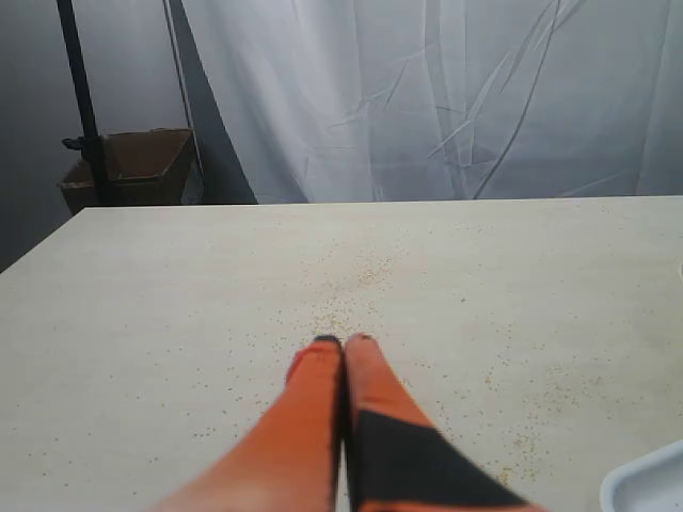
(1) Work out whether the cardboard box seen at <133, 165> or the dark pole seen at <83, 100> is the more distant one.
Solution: the cardboard box
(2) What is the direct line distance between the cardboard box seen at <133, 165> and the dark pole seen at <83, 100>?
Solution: roughly 30.2 cm
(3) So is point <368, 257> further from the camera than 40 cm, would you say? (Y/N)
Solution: Y
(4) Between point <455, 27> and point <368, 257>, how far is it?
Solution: roughly 42.5 cm
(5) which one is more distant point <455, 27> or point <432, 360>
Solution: point <455, 27>
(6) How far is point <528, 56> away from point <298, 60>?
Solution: roughly 35.7 cm
